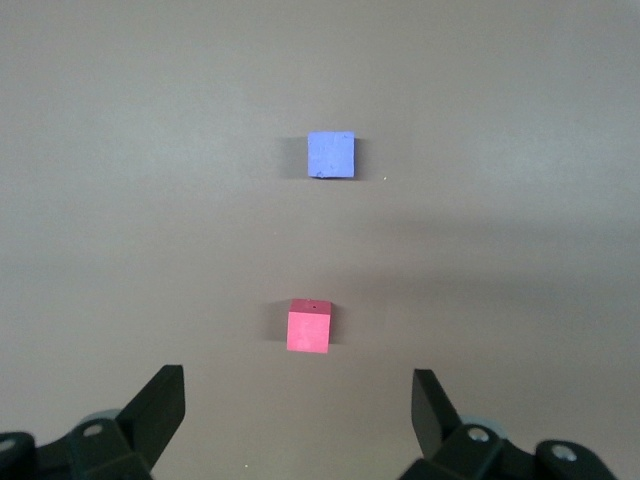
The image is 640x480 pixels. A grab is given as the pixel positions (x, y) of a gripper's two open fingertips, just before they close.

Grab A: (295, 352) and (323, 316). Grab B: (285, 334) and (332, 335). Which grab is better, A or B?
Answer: B

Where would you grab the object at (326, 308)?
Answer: [[283, 322], [335, 326]]

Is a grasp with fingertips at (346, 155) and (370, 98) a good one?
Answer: No

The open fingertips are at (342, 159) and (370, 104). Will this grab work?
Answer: No

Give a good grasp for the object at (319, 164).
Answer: [[302, 155], [359, 156]]

